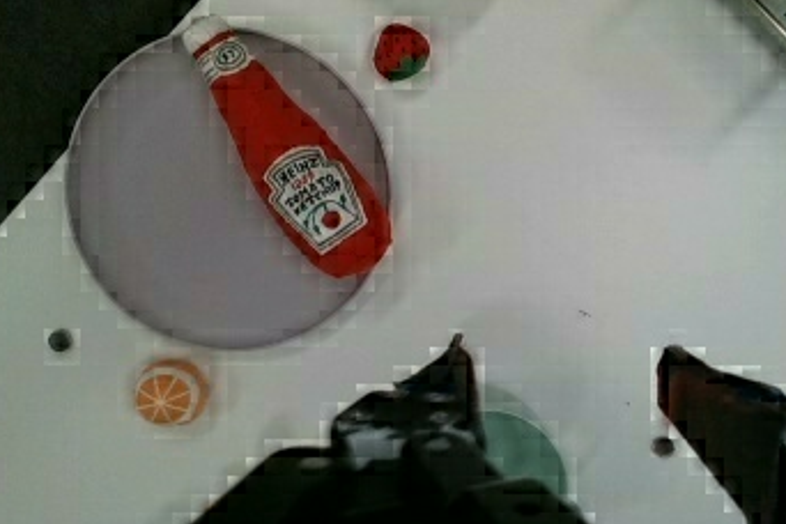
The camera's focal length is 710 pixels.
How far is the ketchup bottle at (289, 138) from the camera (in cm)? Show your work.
Real size ~ 6.1 cm
Edges: (247, 171), (313, 121)
Size in pixels = sqrt((313 - 247)**2 + (171 - 121)**2) = 83 px
Depth = focal length * real size / size in pixels = 710 * 6.1 / 83 = 52.2 cm
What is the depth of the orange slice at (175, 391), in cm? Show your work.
Real size ~ 5.6 cm
Edges: (136, 391), (207, 391)
Size in pixels = 207 - 136 = 71 px
Depth = focal length * real size / size in pixels = 710 * 5.6 / 71 = 56.0 cm
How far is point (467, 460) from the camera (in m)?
0.104
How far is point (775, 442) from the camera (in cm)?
12.2
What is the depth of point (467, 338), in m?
0.570
